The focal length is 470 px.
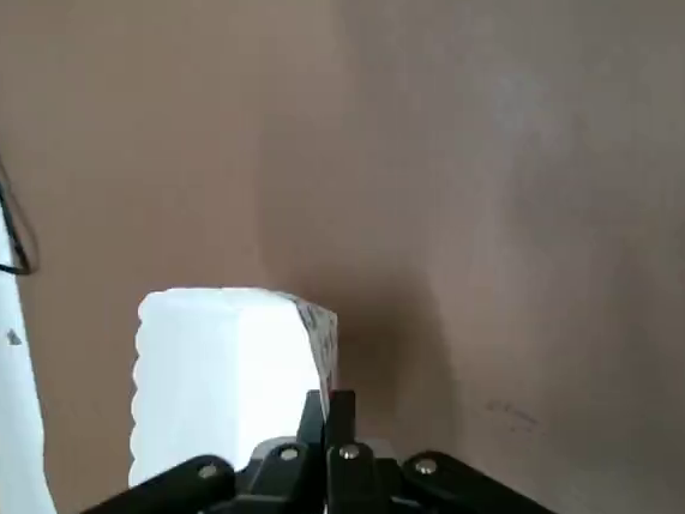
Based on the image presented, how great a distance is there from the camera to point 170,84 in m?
0.272

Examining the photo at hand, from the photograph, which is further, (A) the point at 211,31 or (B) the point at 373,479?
(A) the point at 211,31

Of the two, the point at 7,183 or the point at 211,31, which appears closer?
the point at 211,31

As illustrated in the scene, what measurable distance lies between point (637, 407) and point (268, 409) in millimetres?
142

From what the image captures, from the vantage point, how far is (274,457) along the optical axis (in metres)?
0.108

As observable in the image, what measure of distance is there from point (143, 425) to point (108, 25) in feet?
0.804

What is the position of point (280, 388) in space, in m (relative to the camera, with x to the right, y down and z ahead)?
(-0.024, 0.052, 0.184)

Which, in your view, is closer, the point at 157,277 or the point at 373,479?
the point at 373,479

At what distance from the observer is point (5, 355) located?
405 millimetres

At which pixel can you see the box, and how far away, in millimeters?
(221,378), 194 millimeters

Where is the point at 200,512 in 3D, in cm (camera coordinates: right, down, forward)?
(-2.9, 5.3, 9.8)

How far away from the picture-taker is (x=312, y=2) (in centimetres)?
21.9

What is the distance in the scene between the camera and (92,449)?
354mm

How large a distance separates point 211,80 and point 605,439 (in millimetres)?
255

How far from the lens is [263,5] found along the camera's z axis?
9.18 inches

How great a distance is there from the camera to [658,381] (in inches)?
6.55

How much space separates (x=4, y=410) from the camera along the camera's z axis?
416 millimetres

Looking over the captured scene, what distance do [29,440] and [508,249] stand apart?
1.385ft
